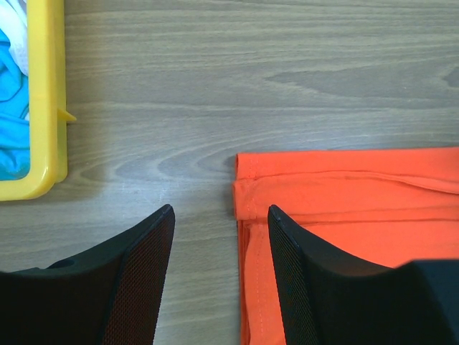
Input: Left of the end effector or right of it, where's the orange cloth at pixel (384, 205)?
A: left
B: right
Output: B
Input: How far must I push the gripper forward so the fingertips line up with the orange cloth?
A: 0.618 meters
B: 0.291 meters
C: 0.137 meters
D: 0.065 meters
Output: D
